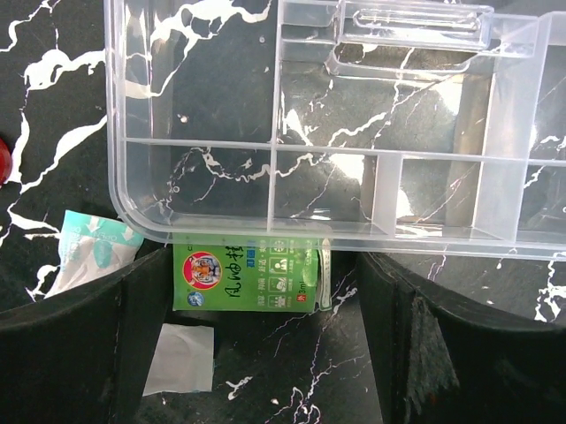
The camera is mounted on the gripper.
If this photo were rotated 90 degrees counterclockwise, would the white paper slip end up nearer the bottom or top?
Answer:
bottom
If a robot told to pick up whichever of the teal sachet at (87, 256) or the white paper slip is on the left grabbed the wrong one, which did it grab?
Answer:
the white paper slip
For the teal sachet at (87, 256) to switch to the other side of the gripper, must it move left or right in the camera's view?
Answer:
right
Which side of the photo, top or bottom, should a crop start from so that the teal sachet at (87, 256) disappears before the white paper slip?
Answer:
top
